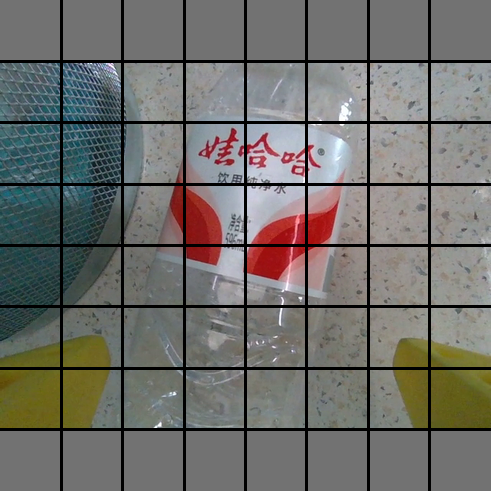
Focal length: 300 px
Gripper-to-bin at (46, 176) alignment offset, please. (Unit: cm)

Move 8.1 centimetres left and 4.4 centimetres up.

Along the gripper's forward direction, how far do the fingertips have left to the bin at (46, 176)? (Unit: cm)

About 4.8 centimetres along the axis.

